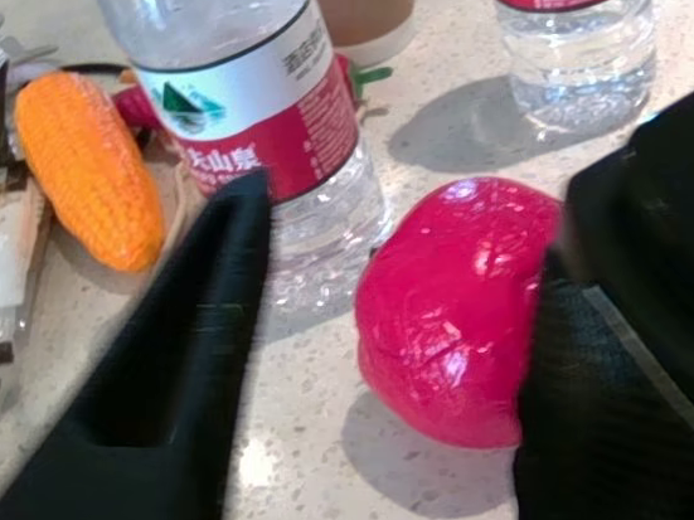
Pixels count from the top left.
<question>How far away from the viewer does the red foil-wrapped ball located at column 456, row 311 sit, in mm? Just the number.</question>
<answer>220</answer>
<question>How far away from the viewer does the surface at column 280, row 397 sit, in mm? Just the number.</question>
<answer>299</answer>
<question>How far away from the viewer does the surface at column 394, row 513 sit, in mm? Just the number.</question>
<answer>253</answer>
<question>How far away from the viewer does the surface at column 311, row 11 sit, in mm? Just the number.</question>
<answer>256</answer>
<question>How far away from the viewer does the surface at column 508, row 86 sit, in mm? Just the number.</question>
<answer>392</answer>
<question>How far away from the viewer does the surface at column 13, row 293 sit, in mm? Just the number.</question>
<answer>350</answer>
